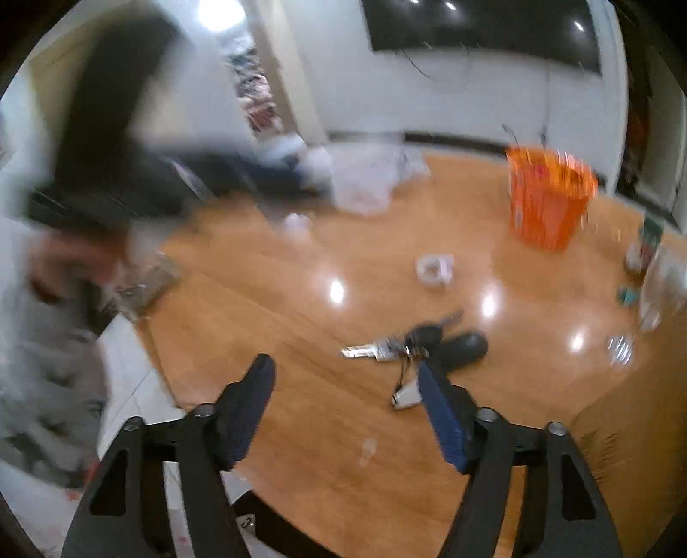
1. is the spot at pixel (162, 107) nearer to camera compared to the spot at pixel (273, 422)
nope
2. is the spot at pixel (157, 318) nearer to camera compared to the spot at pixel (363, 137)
yep
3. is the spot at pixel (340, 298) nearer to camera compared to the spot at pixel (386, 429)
nope
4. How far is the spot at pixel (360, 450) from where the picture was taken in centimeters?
20.0 cm
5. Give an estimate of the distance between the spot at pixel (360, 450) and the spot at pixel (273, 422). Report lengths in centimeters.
9.1 cm
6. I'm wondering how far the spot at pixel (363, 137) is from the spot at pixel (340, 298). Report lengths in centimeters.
226.7 cm
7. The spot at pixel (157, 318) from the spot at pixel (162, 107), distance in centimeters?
168.0 cm
